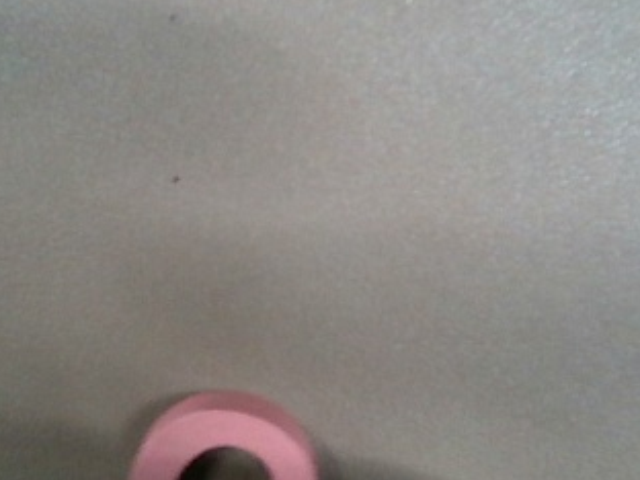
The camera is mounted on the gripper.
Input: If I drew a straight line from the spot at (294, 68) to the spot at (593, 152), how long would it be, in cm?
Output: 5.2 centimetres
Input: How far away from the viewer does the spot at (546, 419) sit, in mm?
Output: Estimated at 143 millimetres.
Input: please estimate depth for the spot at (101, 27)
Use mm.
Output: Close to 126 millimetres.
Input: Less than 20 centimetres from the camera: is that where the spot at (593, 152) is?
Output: Yes
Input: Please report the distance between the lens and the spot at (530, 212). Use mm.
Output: Around 135 millimetres.
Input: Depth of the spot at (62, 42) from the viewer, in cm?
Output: 12.7 centimetres or so.
